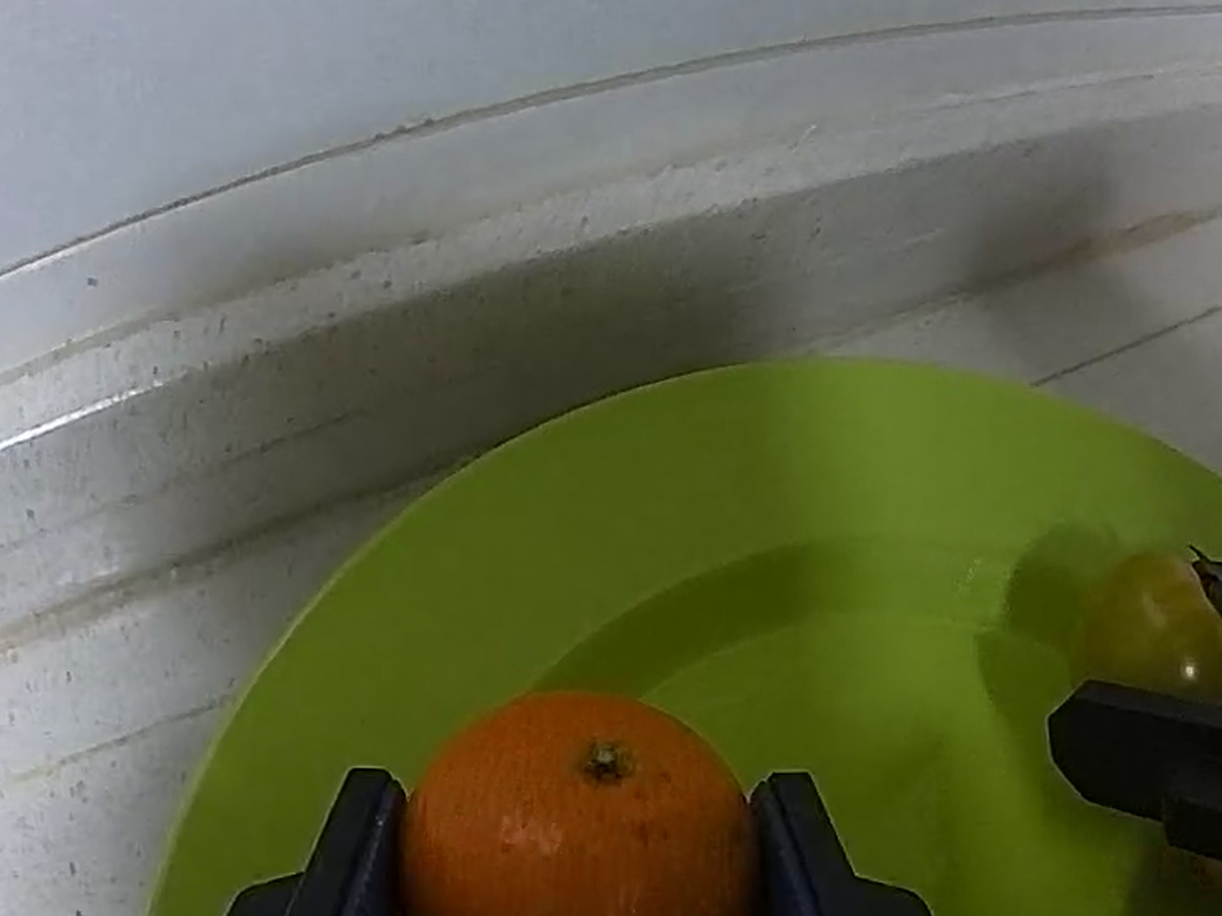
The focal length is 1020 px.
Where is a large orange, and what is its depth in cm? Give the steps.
Position in the image: (574, 838)
Edge pixels: (401, 867), (753, 878)
Apparent span = √((753 - 401)² + (878 - 867)²) = 352 px
Physical span ≈ 3.7 cm
Distance = focal length × physical span / apparent span = 1020 × 3.7 / 352 = 10.7 cm
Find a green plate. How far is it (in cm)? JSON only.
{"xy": [842, 569], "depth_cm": 16.5}
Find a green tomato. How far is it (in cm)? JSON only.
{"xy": [1148, 629], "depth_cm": 12.8}
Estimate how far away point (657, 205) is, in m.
0.163
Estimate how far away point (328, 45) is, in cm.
12.6
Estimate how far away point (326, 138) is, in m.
0.138
